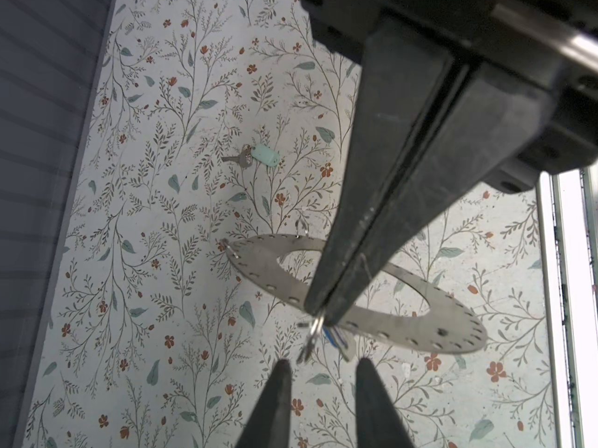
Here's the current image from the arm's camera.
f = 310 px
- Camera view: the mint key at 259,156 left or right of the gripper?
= left
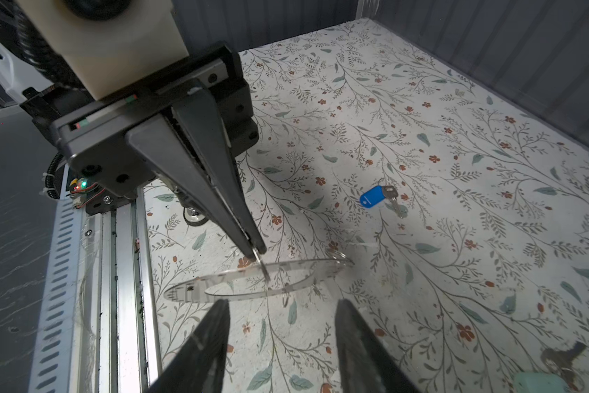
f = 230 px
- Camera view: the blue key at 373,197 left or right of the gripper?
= right
